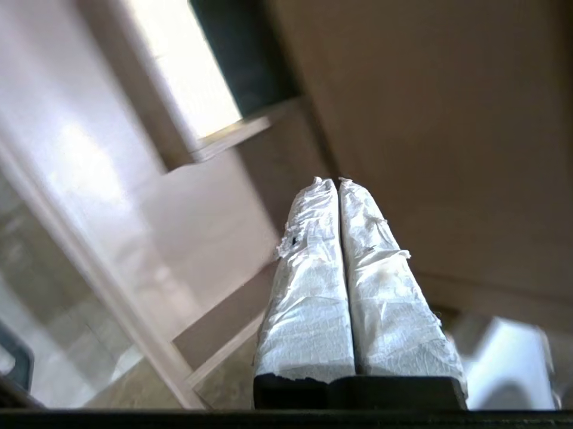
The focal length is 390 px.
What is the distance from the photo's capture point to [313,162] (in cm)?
68.5

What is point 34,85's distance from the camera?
1.675ft

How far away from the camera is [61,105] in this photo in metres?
0.527

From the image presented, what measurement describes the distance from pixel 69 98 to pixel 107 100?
0.153 ft

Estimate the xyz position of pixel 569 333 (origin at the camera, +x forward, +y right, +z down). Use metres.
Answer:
(0.454, 0.348, 0.147)

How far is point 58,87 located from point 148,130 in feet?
0.405

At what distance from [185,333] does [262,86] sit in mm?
465

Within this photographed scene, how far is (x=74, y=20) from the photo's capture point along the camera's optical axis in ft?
1.747

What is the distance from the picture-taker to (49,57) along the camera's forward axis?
20.42 inches

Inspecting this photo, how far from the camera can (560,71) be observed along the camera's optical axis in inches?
12.45

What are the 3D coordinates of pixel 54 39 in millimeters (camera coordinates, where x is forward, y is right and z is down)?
(520, -306, -232)

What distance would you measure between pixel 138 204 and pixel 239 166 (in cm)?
18.5

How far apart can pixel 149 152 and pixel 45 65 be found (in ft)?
0.551

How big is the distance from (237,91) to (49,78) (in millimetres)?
296

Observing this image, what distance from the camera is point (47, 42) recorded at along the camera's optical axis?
51.6cm

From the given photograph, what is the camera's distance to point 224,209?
0.669m

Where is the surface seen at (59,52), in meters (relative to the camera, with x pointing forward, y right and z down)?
(0.524, -0.301, -0.217)

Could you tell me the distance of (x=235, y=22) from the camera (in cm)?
70.7
